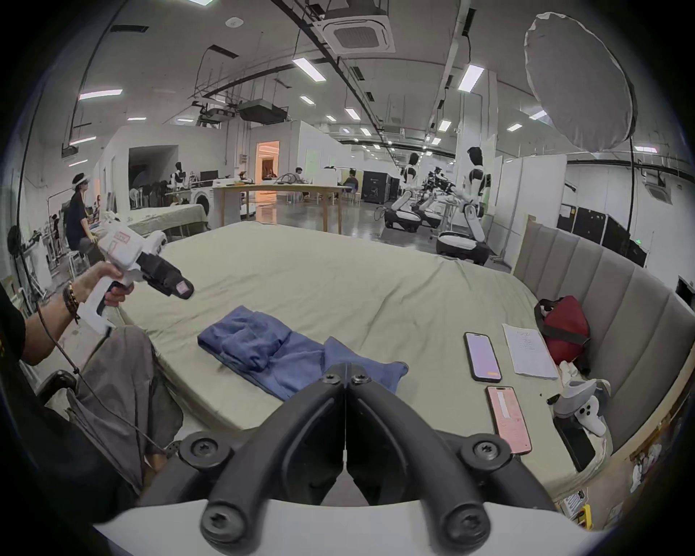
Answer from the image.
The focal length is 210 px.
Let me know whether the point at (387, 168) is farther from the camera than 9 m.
no

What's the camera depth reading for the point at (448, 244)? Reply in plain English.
Maybe 2.31 m.

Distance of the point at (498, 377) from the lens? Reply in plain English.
Its depth is about 0.34 m.

